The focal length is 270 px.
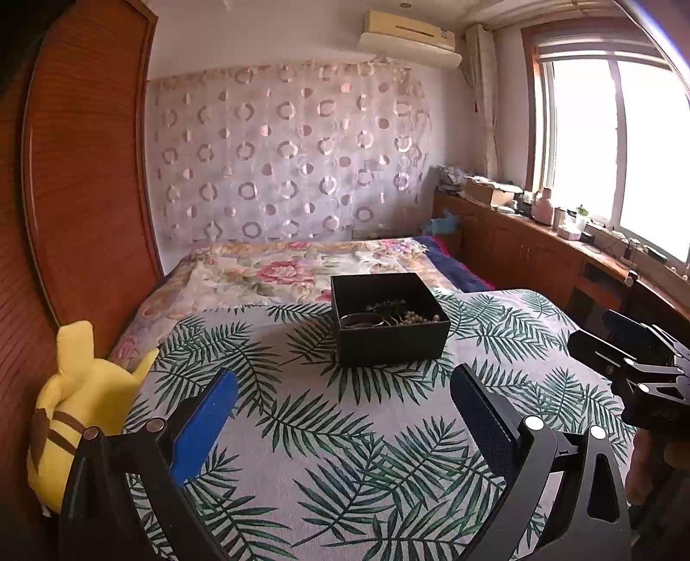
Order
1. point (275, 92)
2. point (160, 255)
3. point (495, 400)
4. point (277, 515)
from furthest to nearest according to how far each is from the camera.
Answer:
1. point (160, 255)
2. point (275, 92)
3. point (277, 515)
4. point (495, 400)

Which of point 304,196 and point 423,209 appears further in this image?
point 423,209

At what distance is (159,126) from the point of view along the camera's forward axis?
1407 millimetres

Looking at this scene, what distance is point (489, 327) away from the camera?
1.181ft

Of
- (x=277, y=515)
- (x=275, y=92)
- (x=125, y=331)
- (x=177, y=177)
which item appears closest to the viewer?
(x=277, y=515)

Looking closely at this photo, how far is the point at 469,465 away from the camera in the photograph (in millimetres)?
182

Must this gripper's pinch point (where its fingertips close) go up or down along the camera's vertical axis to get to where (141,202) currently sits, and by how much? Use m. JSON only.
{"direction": "up", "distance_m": 0.458}

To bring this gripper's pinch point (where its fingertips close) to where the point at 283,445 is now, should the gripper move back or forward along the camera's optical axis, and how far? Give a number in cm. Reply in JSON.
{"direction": "forward", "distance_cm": 7.7}

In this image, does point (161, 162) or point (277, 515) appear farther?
point (161, 162)

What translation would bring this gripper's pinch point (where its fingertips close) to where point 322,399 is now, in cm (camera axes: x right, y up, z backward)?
(-2.3, -7.4, -12.6)

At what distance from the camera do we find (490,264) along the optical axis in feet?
5.332

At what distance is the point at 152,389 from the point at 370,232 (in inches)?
84.90

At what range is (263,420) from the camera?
0.754ft

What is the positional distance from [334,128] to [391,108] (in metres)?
0.510

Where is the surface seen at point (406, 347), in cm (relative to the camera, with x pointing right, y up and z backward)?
(6.9, -6.0, -29.0)

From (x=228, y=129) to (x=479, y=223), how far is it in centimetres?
200.9

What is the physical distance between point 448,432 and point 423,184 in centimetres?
229.4

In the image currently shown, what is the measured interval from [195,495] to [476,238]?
2015mm

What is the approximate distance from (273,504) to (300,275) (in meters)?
1.037

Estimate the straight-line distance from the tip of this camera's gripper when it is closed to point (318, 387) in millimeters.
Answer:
158

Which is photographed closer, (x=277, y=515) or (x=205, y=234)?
(x=277, y=515)

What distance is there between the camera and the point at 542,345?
0.316 meters

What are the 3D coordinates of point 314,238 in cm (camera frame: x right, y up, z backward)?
(-26.0, 46.5, -218.8)

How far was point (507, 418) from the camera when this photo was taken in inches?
2.61

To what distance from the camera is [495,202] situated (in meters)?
1.558

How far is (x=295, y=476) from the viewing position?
181 millimetres

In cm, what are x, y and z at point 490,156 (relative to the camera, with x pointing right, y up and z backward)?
(119.9, 113.3, -174.4)
